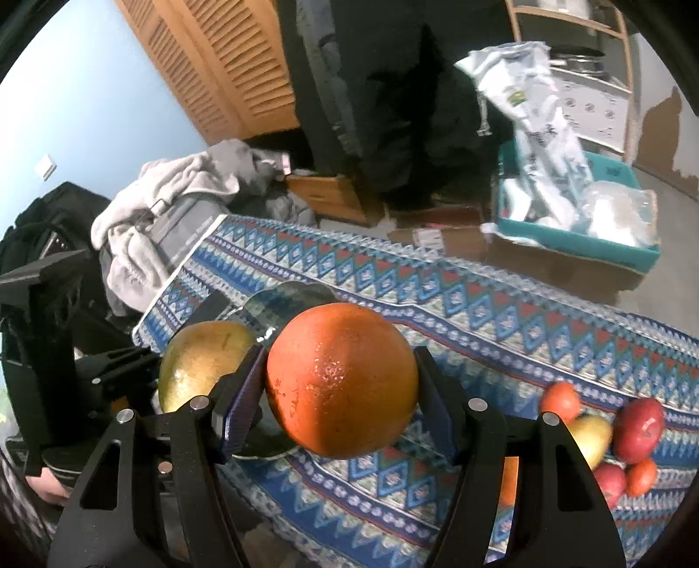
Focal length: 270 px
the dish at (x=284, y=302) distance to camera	37.6 cm
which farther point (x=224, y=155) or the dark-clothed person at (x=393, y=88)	point (x=224, y=155)
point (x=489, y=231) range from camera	41.3 cm
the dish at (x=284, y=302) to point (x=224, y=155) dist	67.8 cm
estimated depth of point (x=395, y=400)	8.5 cm
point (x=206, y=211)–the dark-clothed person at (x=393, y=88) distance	53.8 cm
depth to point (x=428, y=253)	35.1 cm
